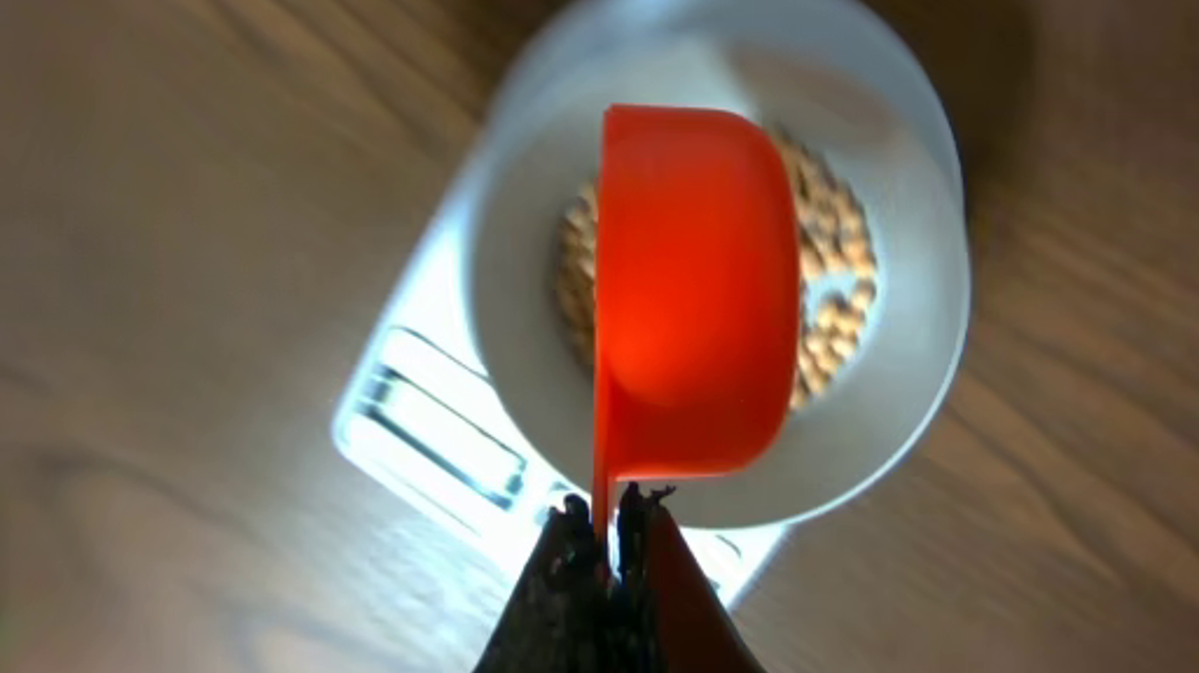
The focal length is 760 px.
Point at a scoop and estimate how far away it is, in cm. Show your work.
Position in the image: (700, 279)
Edges: (693, 475), (701, 110)
Size in pixels = sqrt((701 - 693)^2 + (475 - 110)^2) = 365 px
Real size: about 5.4 cm
Distance from the camera = focal length * real size / size in pixels = 760 * 5.4 / 365 = 11.2 cm
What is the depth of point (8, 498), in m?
0.345
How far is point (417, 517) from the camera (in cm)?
29.9
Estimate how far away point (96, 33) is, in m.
0.307
